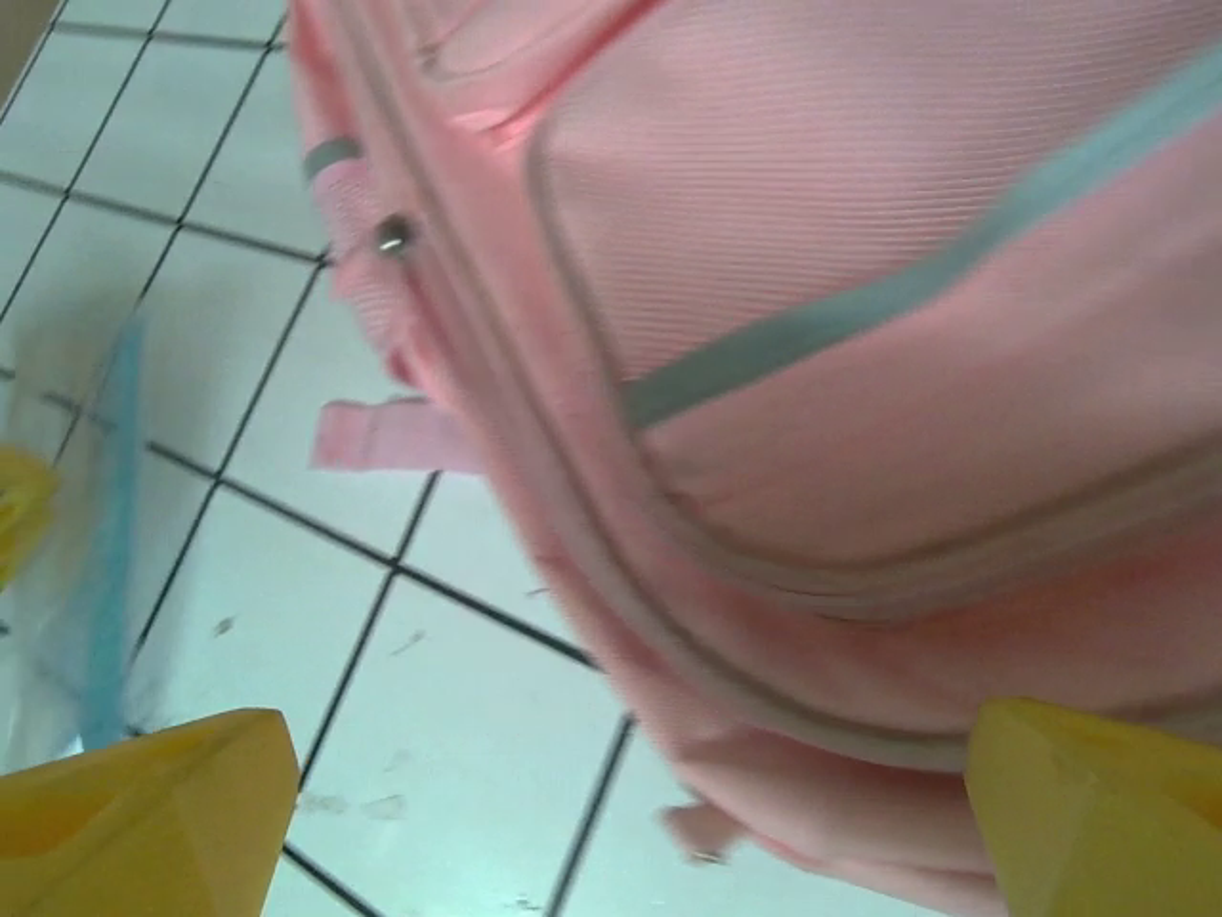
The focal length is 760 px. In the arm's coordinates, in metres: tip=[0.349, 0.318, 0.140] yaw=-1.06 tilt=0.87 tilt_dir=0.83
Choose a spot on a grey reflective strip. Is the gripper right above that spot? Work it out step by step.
Grey reflective strip: pixel (770, 344)
Going straight down, the gripper lands at: (726, 741)
Offset right in the picture ≈ 0.018 m
Offset up in the picture ≈ 0.068 m
Picture right, in the arm's axes = (cos(yaw), sin(yaw)) = (cos(-1.06), sin(-1.06)) = (0.489, -0.872)
Picture up, in the arm's axes = (-sin(yaw), cos(yaw)) = (0.872, 0.489)
Move = offset right × picture right + offset up × picture up = 0.018 × (0.489, -0.872) + 0.068 × (0.872, 0.489) = (0.068, 0.018) m
Target = tip + move = (0.349, 0.318) + (0.068, 0.018) = (0.417, 0.336) m
Distance to move = √(0.068² + 0.018²) = 0.070 m
Lined up (within 0.02 m)? 0.070 ≥ 0.02, so no
